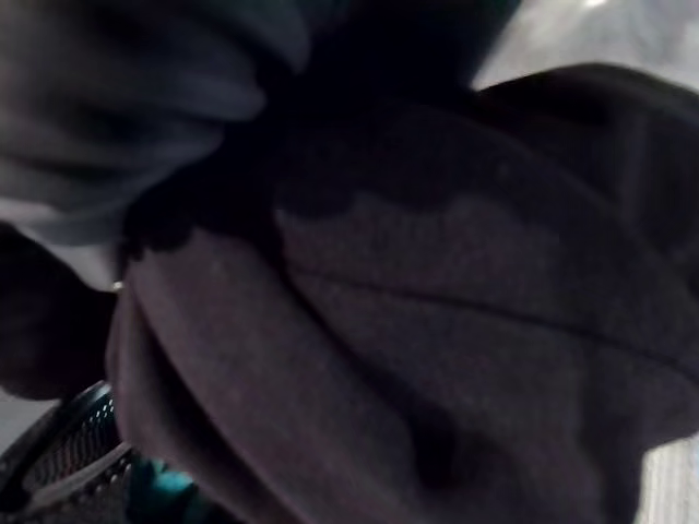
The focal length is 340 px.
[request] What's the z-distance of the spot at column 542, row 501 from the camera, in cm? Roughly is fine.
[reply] 6
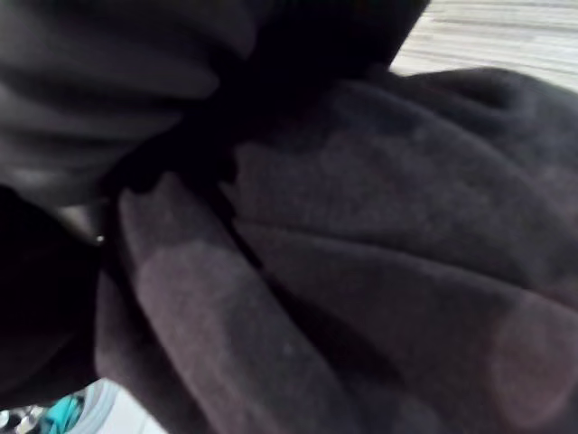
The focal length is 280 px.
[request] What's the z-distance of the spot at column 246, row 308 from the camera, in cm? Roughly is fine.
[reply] 7
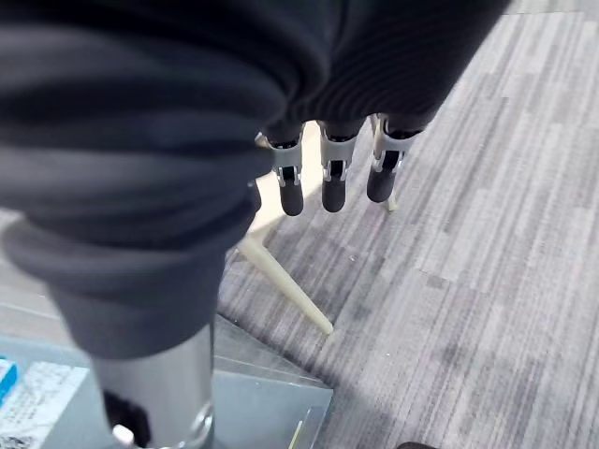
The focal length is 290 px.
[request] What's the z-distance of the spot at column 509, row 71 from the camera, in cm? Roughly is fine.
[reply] 80
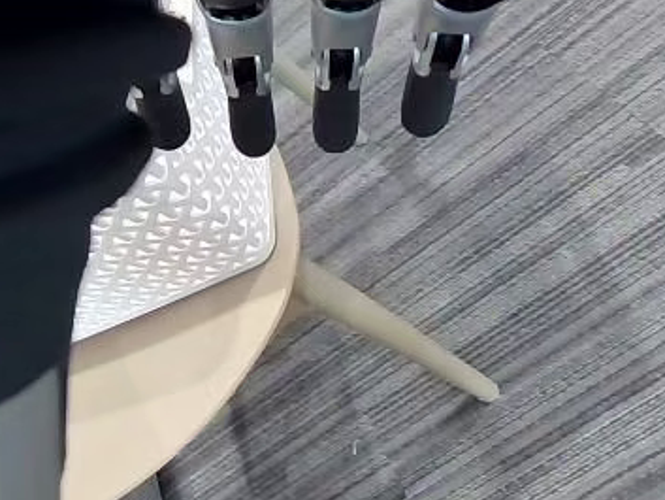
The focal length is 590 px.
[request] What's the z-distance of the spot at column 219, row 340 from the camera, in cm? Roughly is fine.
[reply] 36
